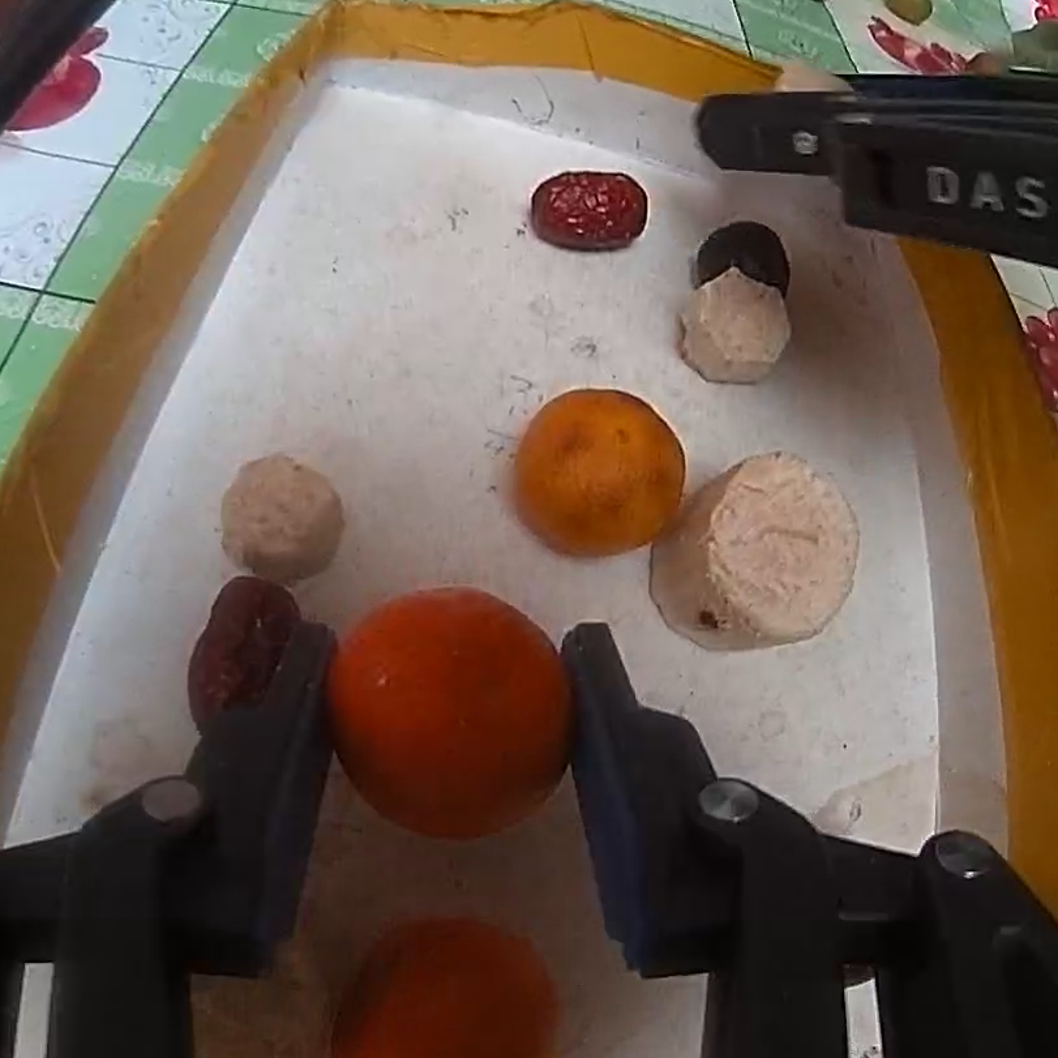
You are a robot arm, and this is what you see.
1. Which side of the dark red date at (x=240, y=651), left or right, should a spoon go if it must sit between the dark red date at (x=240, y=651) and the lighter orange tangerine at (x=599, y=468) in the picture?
right
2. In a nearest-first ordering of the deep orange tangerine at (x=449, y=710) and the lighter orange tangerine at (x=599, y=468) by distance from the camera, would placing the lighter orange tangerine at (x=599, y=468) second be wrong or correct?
correct
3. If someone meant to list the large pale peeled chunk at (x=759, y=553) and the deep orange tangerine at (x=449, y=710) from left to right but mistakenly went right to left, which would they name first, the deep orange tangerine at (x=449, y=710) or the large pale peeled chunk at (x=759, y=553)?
the large pale peeled chunk
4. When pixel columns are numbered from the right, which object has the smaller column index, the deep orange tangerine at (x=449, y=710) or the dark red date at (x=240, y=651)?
the deep orange tangerine
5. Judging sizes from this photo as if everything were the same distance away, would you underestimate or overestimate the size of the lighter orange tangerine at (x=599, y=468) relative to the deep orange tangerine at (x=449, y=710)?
underestimate
